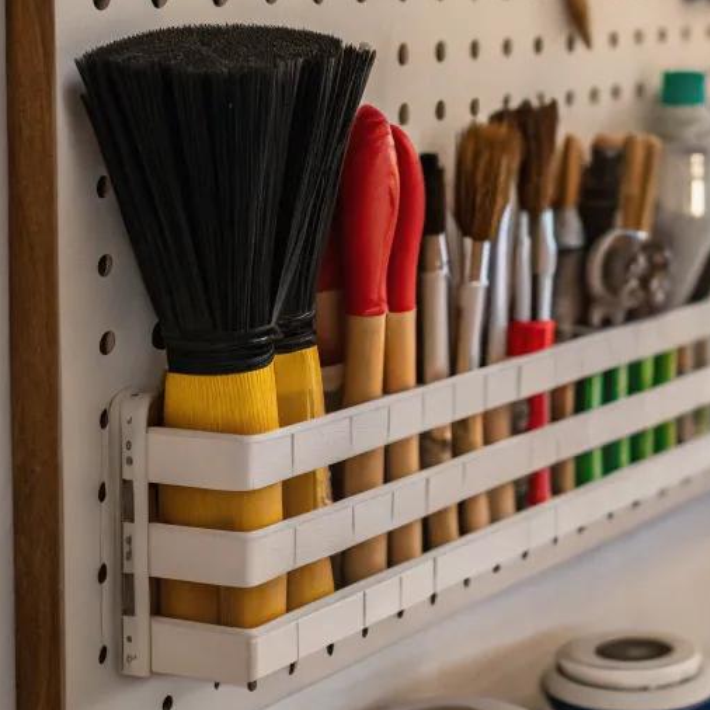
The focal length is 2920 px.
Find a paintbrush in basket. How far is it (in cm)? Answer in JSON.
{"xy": [209, 242], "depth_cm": 84.7}
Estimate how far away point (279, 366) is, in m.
0.86
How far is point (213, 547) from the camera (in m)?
0.84
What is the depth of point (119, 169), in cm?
84.5
